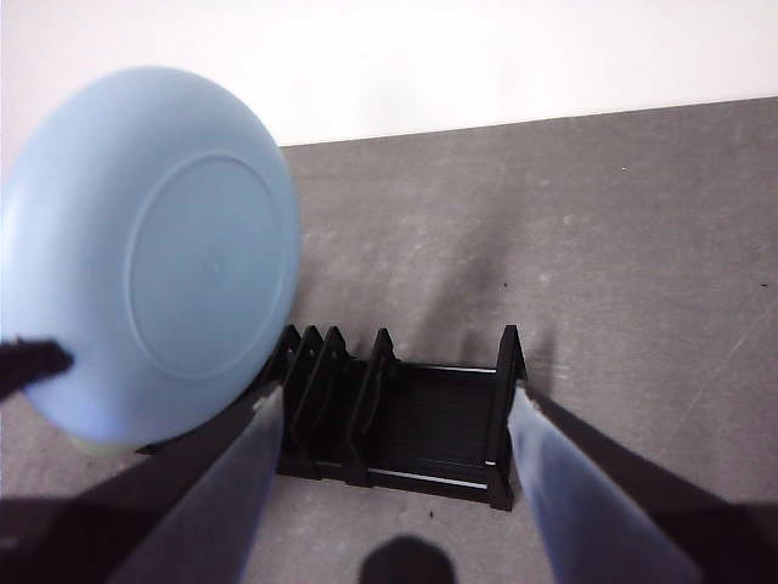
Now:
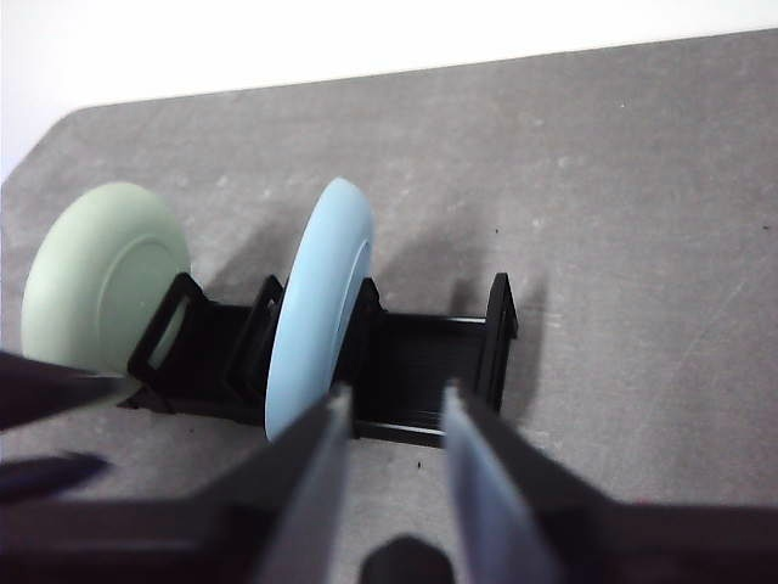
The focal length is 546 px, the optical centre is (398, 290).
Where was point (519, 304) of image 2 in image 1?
[528, 356]
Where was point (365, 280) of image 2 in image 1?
[379, 331]
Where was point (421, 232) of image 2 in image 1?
[432, 285]
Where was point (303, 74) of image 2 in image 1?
[321, 135]
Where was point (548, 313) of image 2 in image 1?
[556, 364]
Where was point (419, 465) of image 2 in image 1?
[432, 514]
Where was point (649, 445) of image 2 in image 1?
hidden
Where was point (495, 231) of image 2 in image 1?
[504, 285]
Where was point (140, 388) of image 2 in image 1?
hidden
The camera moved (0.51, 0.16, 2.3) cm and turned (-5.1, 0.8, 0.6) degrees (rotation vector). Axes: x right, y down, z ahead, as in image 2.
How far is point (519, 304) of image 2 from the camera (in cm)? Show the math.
In image 1: (528, 356)
Lens distortion: small
Without the rotation = (528, 356) rotated by (5.1, -0.8, -0.6) degrees = (520, 306)
Disparity in y = 306 - 304 = 2 px, too small to triangulate
Estimated depth: about 48.7 cm
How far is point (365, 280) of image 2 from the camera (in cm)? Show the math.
In image 1: (379, 331)
Lens distortion: small
Without the rotation = (379, 331) rotated by (5.1, -0.8, -0.6) degrees = (372, 283)
Disparity in x = 372 - 365 = 7 px, too small to triangulate
Estimated depth: about 44.8 cm
